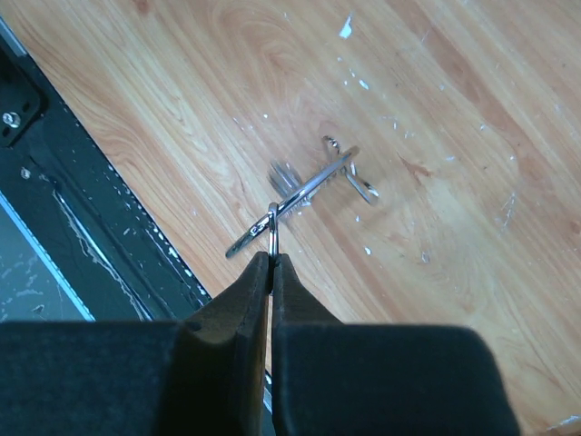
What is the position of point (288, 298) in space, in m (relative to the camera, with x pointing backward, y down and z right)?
(-0.094, 0.022, 0.000)

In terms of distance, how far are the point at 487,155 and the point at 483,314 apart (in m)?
0.118

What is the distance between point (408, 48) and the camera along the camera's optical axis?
25.0 centimetres

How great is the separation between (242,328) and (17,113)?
375mm

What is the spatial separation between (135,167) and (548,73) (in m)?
0.326

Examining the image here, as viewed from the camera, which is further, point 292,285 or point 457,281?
point 457,281

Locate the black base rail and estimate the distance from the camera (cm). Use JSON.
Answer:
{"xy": [54, 182], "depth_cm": 34.0}

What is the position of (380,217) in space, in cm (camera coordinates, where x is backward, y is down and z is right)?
(-27.2, 0.1, 7.2)

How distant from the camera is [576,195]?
238 mm

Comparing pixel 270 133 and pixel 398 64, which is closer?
pixel 398 64

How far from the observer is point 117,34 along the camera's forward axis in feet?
0.996

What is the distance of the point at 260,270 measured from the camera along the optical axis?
0.120m

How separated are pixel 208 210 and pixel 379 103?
164 mm

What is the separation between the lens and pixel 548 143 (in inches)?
9.35

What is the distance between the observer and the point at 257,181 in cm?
29.1

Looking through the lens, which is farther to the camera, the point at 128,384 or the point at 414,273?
the point at 414,273

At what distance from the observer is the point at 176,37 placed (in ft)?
0.954

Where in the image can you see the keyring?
[292, 195]

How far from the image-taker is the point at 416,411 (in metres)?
0.029
